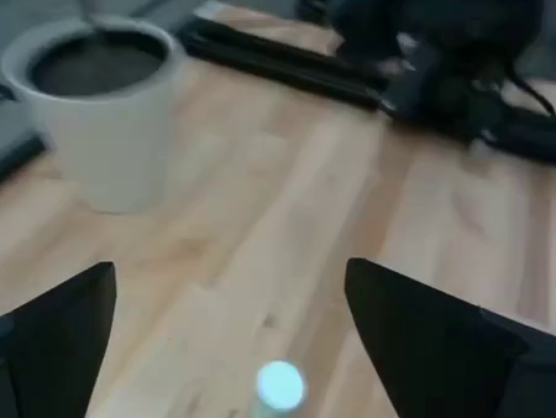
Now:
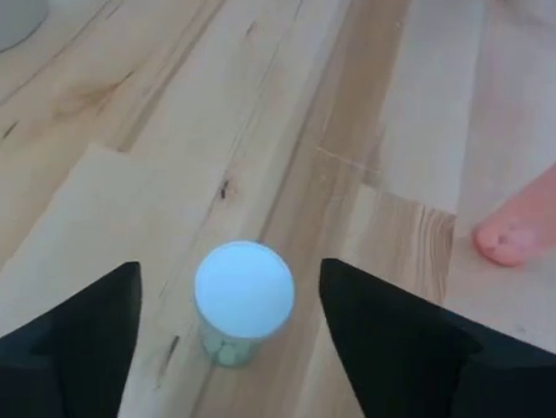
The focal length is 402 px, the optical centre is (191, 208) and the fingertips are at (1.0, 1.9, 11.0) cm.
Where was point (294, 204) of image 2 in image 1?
[309, 338]
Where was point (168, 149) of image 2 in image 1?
[236, 291]
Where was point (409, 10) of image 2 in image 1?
[399, 208]
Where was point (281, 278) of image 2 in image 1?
[297, 384]
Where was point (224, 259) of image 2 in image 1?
[267, 371]
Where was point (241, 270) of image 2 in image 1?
[279, 377]
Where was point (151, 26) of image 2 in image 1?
[231, 203]
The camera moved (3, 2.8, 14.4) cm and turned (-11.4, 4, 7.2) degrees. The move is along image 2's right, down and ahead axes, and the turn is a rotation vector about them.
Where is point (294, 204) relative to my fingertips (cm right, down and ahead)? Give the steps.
In image 1: (309, 338)
Lens distortion: small
With the camera's turn undone = (309, 338) rotated by (11.4, -4, -7.2) degrees = (285, 240)
Parallax in y = 240 − 204 = 36 px
Pixels from centre = 240 − 208 = 32 px
Depth = (focal length × move down − pixels from centre × move ahead) ÷ parallax = (402 × 2.8 − 32 × 14.4) ÷ 36 = (1125.6 − 460.8) ÷ 36 = 664.8 ÷ 36 = 18.5 cm
Right of the camera = (x − centre x) × depth ÷ focal length = (294 − 191) × 18.5 ÷ 402 = 4.7 cm
Down from the camera = (y − centre y) × depth ÷ focal length = (204 − 208) × 18.5 ÷ 402 = -0.2 cm
Offset = (right, down, depth) − fingertips = (4.7, -0.2, 18.5) − (1.0, 1.9, 11.0) = (3.7, -2.1, 7.5) cm
Between the fingers? no
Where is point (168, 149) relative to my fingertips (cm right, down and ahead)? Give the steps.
In image 1: (236, 291)
Lens distortion: small
With the camera's turn undone = (236, 291) rotated by (11.4, -4, -7.2) degrees = (212, 205)
Parallax in y = 205 − 149 = 56 px
Pixels from centre = 205 − 208 = -3 px
Depth = (focal length × move down − pixels from centre × move ahead) ÷ parallax = (402 × 2.8 − (-3) × 14.4) ÷ 56 = (1125.6 − (-43.2)) ÷ 56 = 1168.8 ÷ 56 = 20.9 cm
Right of the camera = (x − centre x) × depth ÷ focal length = (168 − 191) × 20.9 ÷ 402 = -1.2 cm
Down from the camera = (y − centre y) × depth ÷ focal length = (149 − 208) × 20.9 ÷ 402 = -3.1 cm
Offset = (right, down, depth) − fingertips = (-1.2, -3.1, 20.9) − (1.0, 1.9, 11.0) = (-2.2, -5.0, 9.9) cm
Between the fingers? no
